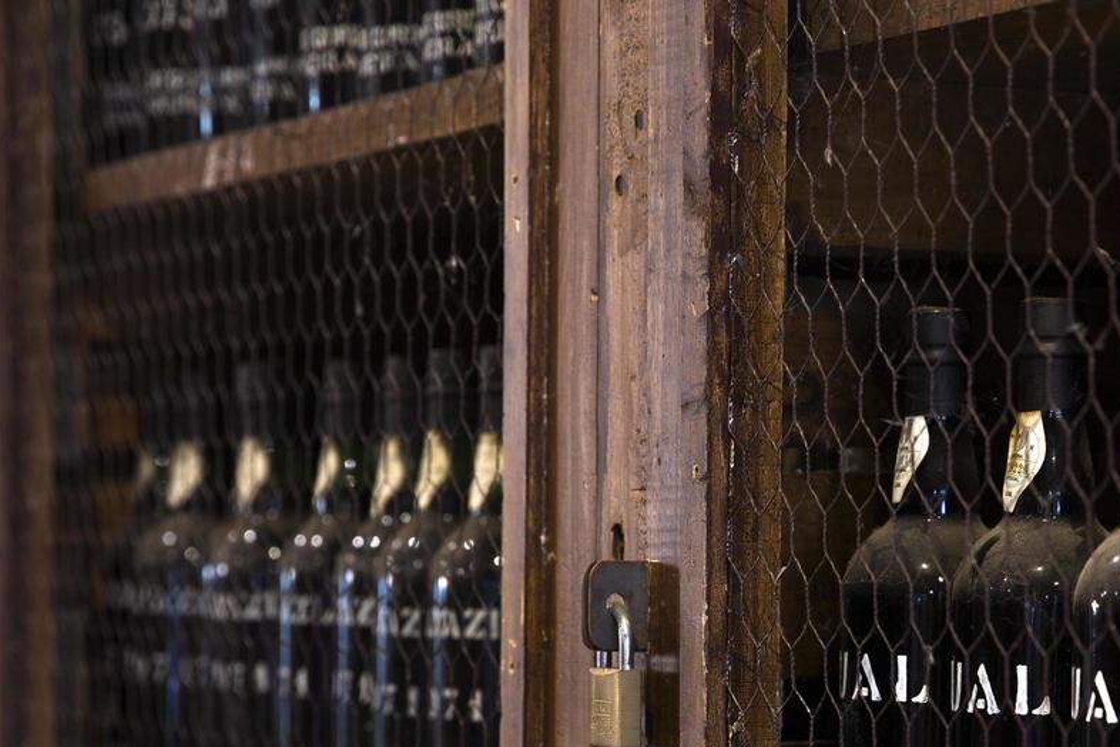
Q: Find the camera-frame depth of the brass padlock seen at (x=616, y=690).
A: 4.7 ft
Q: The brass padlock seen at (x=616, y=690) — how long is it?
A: 0.2 ft
